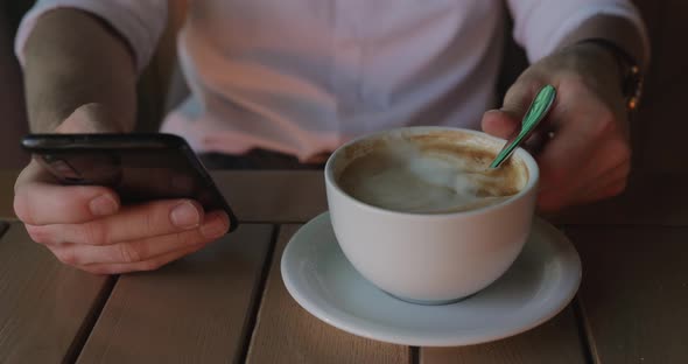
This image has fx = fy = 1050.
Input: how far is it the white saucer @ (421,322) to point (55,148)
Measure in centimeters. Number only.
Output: 20.7
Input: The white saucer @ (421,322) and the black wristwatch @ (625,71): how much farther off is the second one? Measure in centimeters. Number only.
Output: 24.1
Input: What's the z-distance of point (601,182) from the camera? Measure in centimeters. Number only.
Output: 65.4
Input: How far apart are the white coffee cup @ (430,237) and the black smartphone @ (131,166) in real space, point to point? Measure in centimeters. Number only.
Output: 16.3
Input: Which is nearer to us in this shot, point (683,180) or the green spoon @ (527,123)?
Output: green spoon @ (527,123)
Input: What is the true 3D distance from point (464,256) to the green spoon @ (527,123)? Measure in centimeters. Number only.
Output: 10.4
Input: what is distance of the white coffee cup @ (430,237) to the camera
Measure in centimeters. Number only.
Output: 50.8
